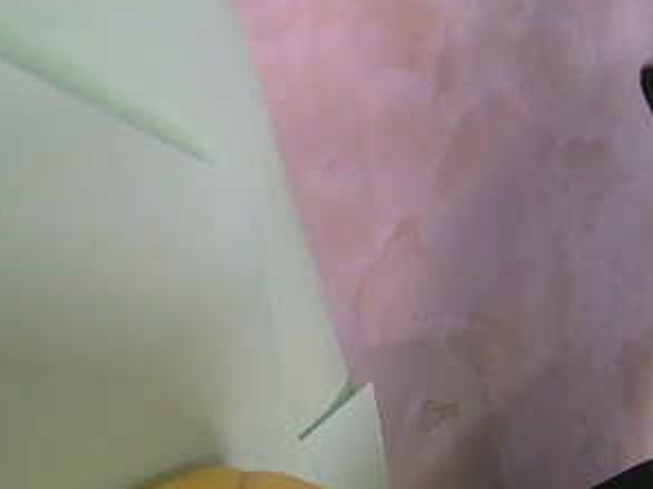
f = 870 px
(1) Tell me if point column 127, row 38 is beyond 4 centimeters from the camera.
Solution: Yep.
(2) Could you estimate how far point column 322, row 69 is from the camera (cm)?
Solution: 11.5 centimeters.
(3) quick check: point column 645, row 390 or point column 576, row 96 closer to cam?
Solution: Point column 576, row 96.
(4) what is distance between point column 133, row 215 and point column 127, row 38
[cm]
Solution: 1.8 centimeters.
